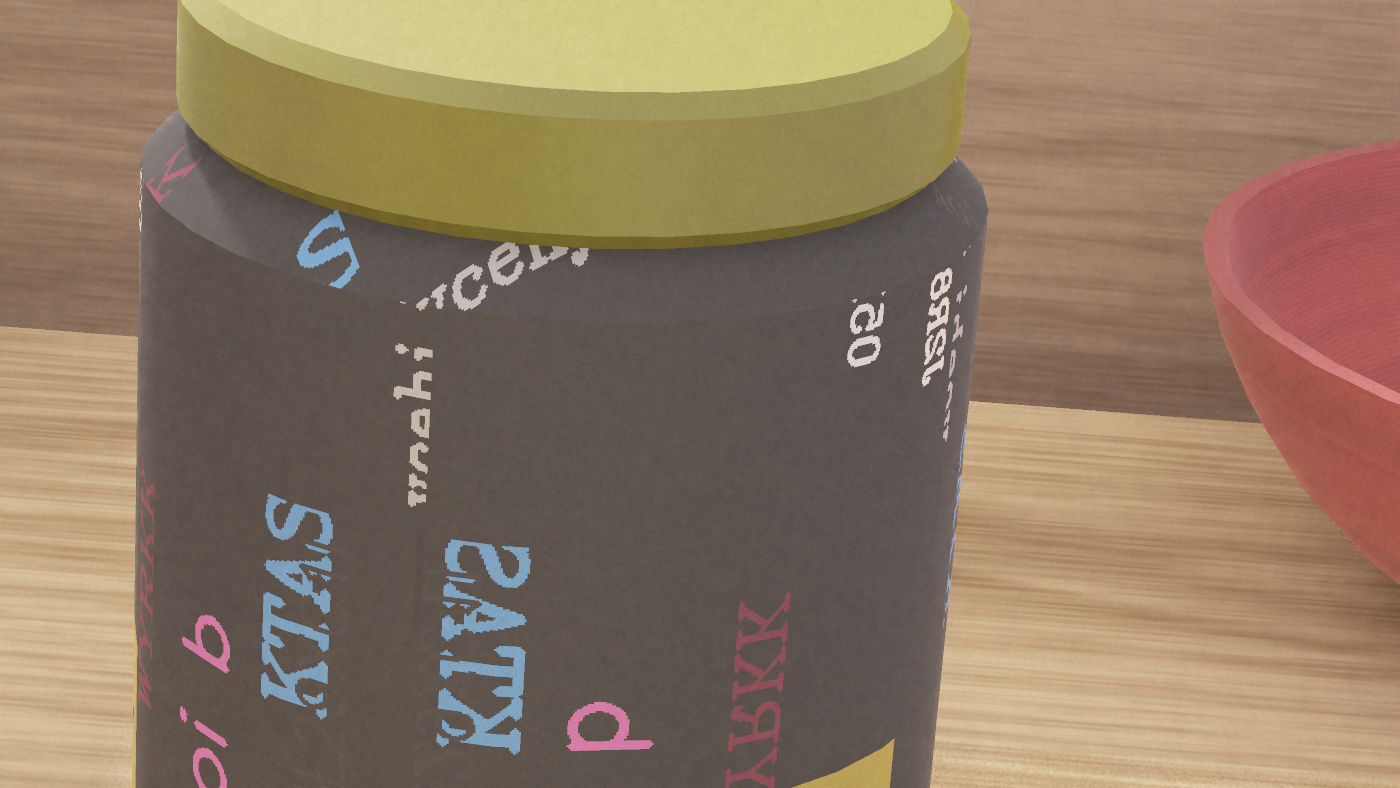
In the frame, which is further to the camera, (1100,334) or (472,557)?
(1100,334)

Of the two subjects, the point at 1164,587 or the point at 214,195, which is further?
the point at 1164,587

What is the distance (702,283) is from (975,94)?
234mm

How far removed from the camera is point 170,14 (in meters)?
0.568

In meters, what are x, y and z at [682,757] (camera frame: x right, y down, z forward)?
(-0.002, 0.035, 0.356)

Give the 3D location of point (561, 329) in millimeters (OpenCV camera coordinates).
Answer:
(-12, -6, 337)

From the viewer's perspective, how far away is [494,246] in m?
0.339

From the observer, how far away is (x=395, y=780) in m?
0.356

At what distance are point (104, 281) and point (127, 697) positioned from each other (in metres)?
0.144

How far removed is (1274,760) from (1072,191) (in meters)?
0.138

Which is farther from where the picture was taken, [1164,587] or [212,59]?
[1164,587]

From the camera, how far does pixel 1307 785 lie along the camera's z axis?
0.453 m

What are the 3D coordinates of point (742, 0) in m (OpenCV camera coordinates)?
(0.004, -0.038, 0.365)

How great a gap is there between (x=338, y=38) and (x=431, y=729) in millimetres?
65

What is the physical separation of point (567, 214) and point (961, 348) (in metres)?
0.050

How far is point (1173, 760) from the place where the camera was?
0.456 metres

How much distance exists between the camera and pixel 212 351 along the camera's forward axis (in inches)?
13.91

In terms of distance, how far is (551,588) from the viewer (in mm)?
346

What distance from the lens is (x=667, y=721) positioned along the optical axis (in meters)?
0.353

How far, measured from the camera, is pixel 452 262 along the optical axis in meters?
0.339

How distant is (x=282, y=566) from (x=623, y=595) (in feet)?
0.108

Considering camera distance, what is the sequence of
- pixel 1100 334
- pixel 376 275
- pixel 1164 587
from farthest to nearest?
pixel 1100 334, pixel 1164 587, pixel 376 275

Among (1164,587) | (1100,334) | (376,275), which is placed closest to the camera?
(376,275)
